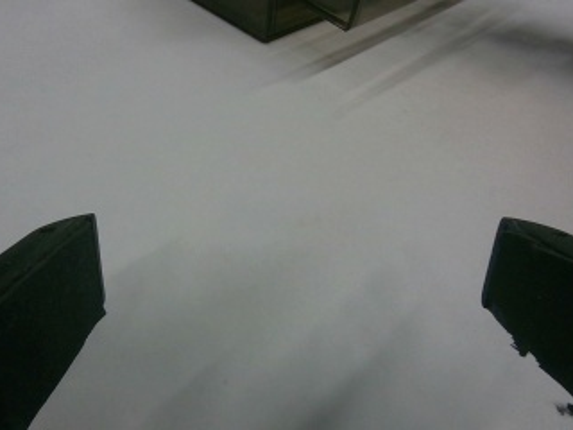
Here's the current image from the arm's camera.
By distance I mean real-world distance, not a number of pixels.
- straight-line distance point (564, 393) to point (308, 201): 11.7 cm.
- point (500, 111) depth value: 25.4 cm.
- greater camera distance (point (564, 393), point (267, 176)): Point (267, 176).
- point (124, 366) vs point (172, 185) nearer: Point (124, 366).
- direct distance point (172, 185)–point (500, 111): 20.9 cm.
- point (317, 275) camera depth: 15.6 cm.
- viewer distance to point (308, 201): 18.1 cm.
